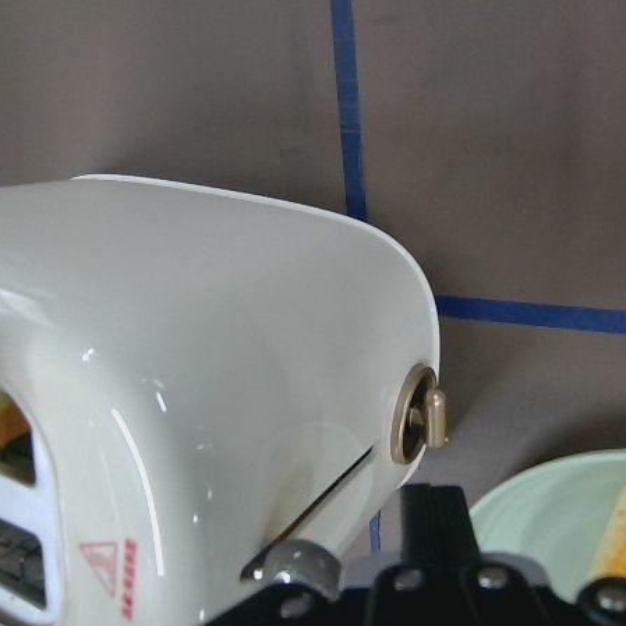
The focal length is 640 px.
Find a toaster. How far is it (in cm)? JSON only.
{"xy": [215, 357], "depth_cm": 15.7}
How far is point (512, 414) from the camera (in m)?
0.29
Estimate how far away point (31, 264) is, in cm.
17.4
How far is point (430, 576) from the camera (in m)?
0.12
